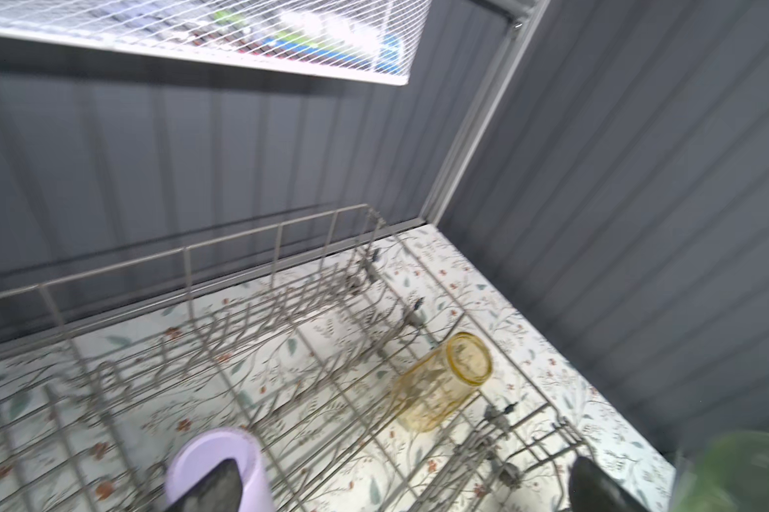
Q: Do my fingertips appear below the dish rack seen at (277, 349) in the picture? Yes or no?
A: Yes.
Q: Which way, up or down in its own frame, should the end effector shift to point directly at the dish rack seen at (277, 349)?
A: The gripper should go down.
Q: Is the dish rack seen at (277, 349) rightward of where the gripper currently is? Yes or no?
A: No
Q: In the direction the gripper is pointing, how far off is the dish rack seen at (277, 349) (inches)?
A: Around 13.0 inches to go.
